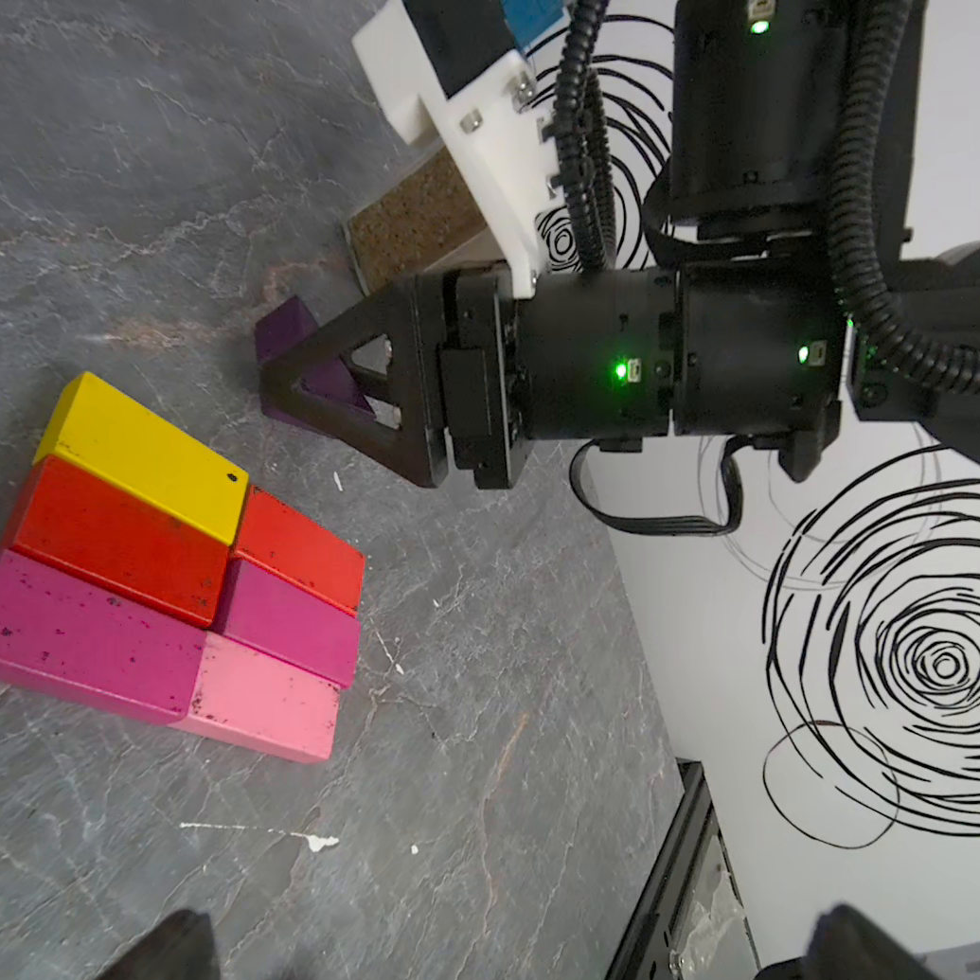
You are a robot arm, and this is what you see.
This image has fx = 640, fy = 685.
What's the range from the camera to the pink block at [56, 636]? In centimetres, please.
17.4 cm.
Work out how far the yellow brick at [107, 432] is from the camera's viewpoint. In centimetres, please.
20.0 cm.
Does the rectangle at [81, 526] stretch wider than 1.2 cm? Answer yes or no.
Yes.
What depth does the camera see the rectangle at [81, 526] at? In centimetres, please.
18.6 cm.
I'd like to know the width of the purple block at [271, 617]. In centimetres, please.
2.7 cm.
Find the distance between the purple block at [271, 617] and the camera. In centimetres, please.
23.7 cm.
